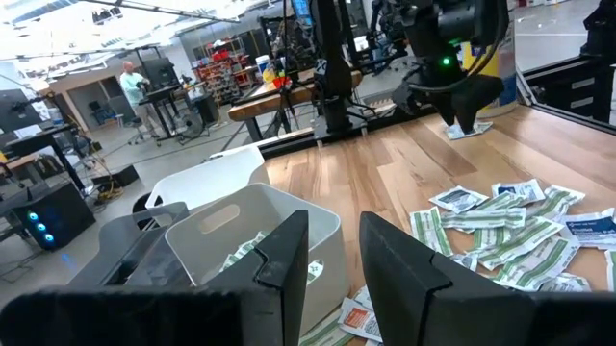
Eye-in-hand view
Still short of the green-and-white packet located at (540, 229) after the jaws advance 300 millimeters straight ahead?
no
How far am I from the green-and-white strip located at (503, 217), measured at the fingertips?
approximately 11.2 inches
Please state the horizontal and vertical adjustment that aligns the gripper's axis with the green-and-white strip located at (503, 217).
right 7.4 inches, down 3.7 inches
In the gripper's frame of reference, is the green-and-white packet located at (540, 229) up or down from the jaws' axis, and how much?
down 3.6 inches
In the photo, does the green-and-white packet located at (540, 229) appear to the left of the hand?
no
